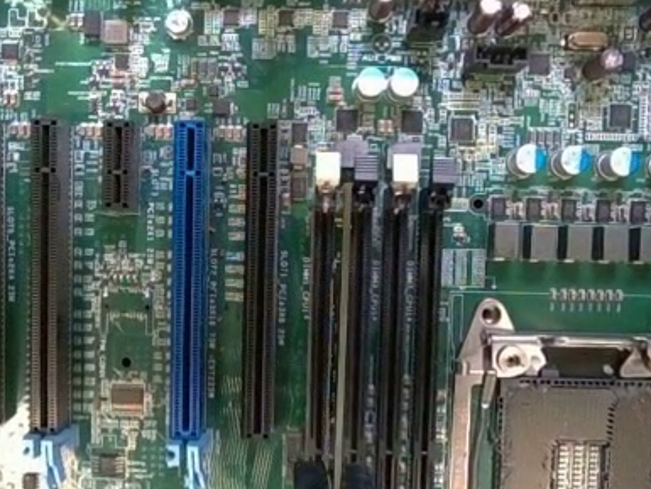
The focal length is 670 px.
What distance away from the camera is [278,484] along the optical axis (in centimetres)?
19.5

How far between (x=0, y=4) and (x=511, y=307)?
176mm

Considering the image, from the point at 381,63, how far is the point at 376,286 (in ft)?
0.21

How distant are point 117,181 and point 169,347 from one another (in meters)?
0.05

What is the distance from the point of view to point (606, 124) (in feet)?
0.67

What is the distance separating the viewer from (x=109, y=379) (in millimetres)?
194

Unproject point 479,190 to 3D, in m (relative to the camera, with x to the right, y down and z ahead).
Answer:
(0.045, -0.016, 0.201)

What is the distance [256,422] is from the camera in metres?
0.19

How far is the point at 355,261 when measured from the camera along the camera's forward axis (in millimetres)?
196

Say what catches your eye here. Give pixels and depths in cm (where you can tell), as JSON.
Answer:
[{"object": "motherboard", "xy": [131, 374], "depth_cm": 19.4}, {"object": "ram", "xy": [342, 340]}]

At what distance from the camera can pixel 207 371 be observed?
19.5 cm

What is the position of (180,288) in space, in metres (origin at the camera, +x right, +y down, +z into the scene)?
(-0.042, 0.013, 0.188)

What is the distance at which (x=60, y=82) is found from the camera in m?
0.20

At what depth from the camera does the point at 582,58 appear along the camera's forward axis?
20.4cm
